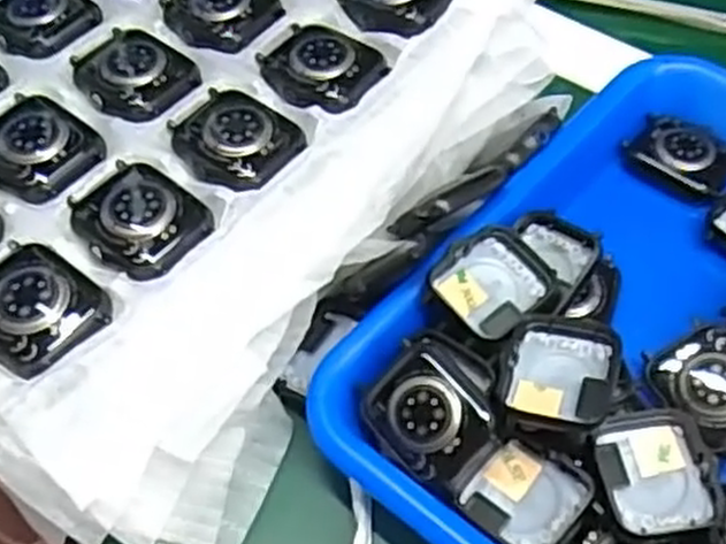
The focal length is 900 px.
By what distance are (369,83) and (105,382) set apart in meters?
0.149

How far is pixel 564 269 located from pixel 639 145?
3.31 inches

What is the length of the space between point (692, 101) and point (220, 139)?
21.0 cm

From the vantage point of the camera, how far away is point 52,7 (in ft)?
1.208

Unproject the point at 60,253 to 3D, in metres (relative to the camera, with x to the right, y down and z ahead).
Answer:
(-0.102, -0.006, 0.303)

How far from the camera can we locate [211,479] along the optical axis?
0.966ft

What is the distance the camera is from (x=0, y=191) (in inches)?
12.62

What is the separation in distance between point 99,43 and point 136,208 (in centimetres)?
9.1

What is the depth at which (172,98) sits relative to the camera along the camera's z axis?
13.52 inches

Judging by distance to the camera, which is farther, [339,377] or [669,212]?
[669,212]

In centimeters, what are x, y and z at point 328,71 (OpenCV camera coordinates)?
(-1.3, -7.7, 34.8)

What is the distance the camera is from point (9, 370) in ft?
0.911

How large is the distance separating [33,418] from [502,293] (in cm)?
17.0

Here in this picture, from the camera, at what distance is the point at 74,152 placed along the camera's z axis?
326 mm

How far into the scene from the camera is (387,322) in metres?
0.330

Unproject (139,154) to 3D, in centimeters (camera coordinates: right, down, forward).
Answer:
(-8.1, -4.3, 32.8)

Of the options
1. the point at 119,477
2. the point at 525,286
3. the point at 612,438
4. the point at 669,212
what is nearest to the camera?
the point at 119,477

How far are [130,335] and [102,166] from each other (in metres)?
0.070

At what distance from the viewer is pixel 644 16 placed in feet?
1.536

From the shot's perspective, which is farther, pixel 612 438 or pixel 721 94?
pixel 721 94

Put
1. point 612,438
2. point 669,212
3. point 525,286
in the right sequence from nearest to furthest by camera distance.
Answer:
point 612,438
point 525,286
point 669,212

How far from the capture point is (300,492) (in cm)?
32.1

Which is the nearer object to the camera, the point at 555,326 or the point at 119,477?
the point at 119,477
